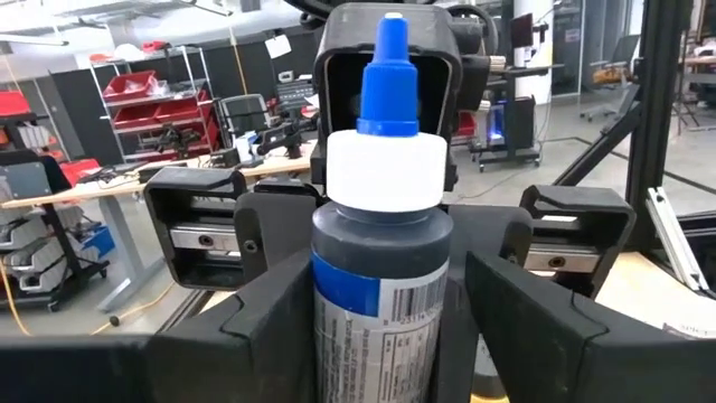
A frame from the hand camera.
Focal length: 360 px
Need the vertical delta between the gripper's pointing axis and the blue-labelled bottle seen at [382, 227] in gripper coordinates. I need it in metres. A rough figure will do. Use a full sentence. -> On the wrist cam picture, the blue-labelled bottle seen at [382, 227] is away from where the fingers aim, vertically, by 0.02 m up.
Estimate the camera's range to the blue-labelled bottle seen at [382, 227]. I need it in metres. A rough figure will do. Use a full sentence. -> The distance between the lens and the blue-labelled bottle seen at [382, 227] is 0.08 m.
